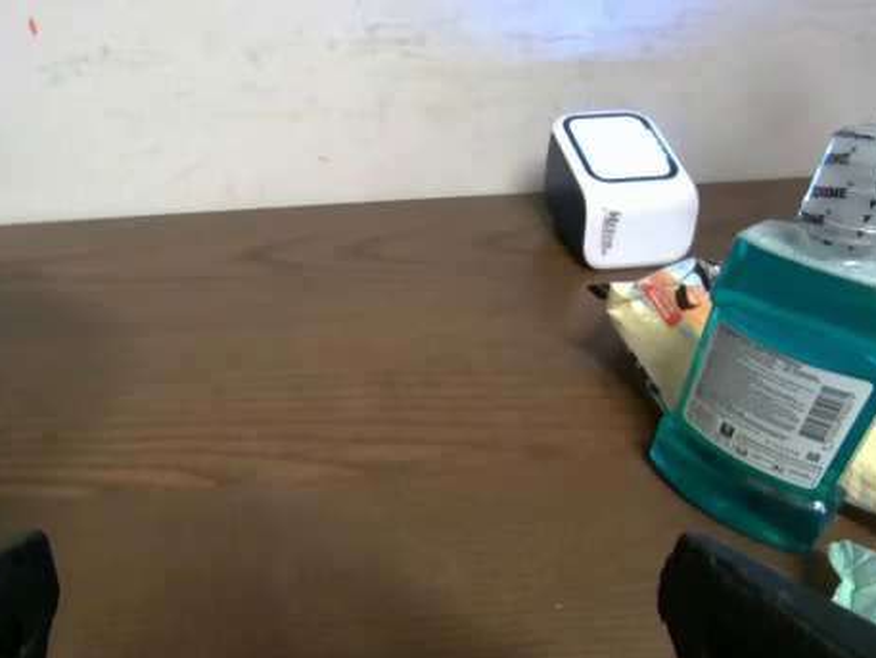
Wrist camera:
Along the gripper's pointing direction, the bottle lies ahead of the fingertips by 13 centimeters.
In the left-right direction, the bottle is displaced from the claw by 17 centimeters to the right.
